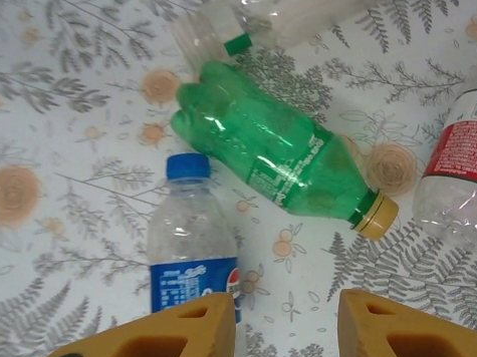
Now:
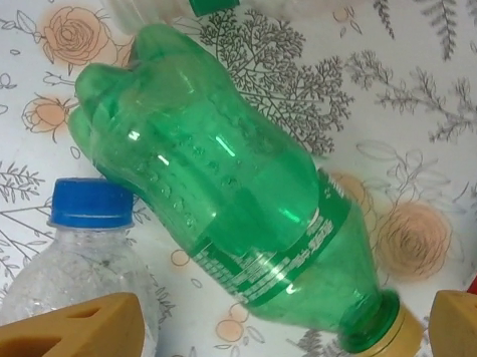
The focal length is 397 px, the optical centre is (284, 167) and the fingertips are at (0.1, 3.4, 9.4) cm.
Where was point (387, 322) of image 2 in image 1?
[371, 201]
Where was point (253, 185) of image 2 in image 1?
[275, 130]
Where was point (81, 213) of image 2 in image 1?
[184, 170]
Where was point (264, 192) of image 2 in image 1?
[283, 134]
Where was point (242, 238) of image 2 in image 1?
[274, 157]
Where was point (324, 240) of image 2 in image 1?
[320, 148]
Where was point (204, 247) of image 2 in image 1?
[255, 166]
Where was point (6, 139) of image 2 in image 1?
[129, 153]
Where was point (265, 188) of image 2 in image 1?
[282, 130]
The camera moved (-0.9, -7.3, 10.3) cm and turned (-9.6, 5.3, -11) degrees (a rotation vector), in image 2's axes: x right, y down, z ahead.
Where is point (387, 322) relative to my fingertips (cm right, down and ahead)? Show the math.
In image 1: (371, 201)
Lens distortion: small
With the camera's turn undone = (371, 201) rotated by (9.6, -5.3, 11) degrees = (332, 147)
Parallax in y = 147 − 322 = -175 px
Pixels from centre = 147 − 167 = -20 px
Depth = (focal length × move down − pixels from centre × move ahead) ÷ parallax = (397 × (-7.3) − (-20) × 10.3) ÷ (-175) = (-2898.1 − (-206)) ÷ (-175) = -2692.1 ÷ (-175) = 15.4 cm
Right of the camera = (x − centre x) × depth ÷ focal length = (387 − 284) × 15.4 ÷ 397 = 4.0 cm
Down from the camera = (y − centre y) × depth ÷ focal length = (322 − 167) × 15.4 ÷ 397 = 6.0 cm
From the fingertips = (right, down, depth) − fingertips = (4.0, 6.0, 15.4) − (0.1, 3.4, 9.4) = (3.9, 2.6, 6.0) cm
Would the fingertips close on that exact spot? no
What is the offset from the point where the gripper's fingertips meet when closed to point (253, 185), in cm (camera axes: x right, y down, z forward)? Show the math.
In image 1: (275, 130)
Lens distortion: small
With the camera's turn undone = (275, 130) rotated by (9.6, -5.3, 11) degrees = (251, 56)
Parallax in y = 56 − 185 = -129 px
Pixels from centre = 56 − 167 = -111 px
Depth = (focal length × move down − pixels from centre × move ahead) ÷ parallax = (397 × (-7.3) − (-111) × 10.3) ÷ (-129) = (-2898.1 − (-1143.3)) ÷ (-129) = -1754.8 ÷ (-129) = 13.6 cm
Right of the camera = (x − centre x) × depth ÷ focal length = (253 − 284) × 13.6 ÷ 397 = -1.1 cm
Down from the camera = (y − centre y) × depth ÷ focal length = (185 − 167) × 13.6 ÷ 397 = 0.6 cm
From the fingertips = (right, down, depth) − fingertips = (-1.1, 0.6, 13.6) − (0.1, 3.4, 9.4) = (-1.2, -2.8, 4.2) cm
Would the fingertips close on that exact spot? no
